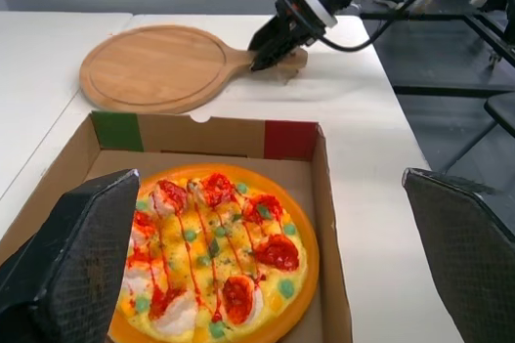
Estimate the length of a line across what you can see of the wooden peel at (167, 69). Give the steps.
Actual size: about 22.9 cm
Endpoints: (80, 69), (247, 69)
Apparent size = 247 - 80 = 167 px
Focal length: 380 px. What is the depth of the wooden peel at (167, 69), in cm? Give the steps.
Distance = focal length * actual size / apparent size = 380 * 22.9 / 167 = 52.1 cm
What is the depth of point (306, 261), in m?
0.282
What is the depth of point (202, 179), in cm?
33.7
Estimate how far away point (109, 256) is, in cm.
7.9
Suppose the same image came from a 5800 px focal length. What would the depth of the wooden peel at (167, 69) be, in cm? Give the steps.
Distance = focal length * actual size / apparent size = 5800 * 22.9 / 167 = 795.3 cm
